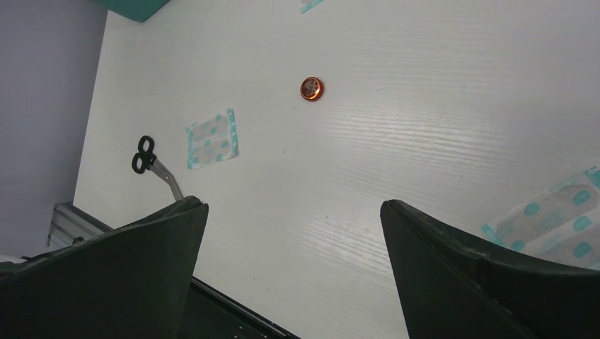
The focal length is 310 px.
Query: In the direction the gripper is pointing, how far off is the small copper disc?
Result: 19.8 cm
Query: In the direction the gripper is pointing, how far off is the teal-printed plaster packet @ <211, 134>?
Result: 21.8 cm
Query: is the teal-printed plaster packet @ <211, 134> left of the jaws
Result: Yes
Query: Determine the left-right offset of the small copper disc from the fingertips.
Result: Right by 1.7 cm
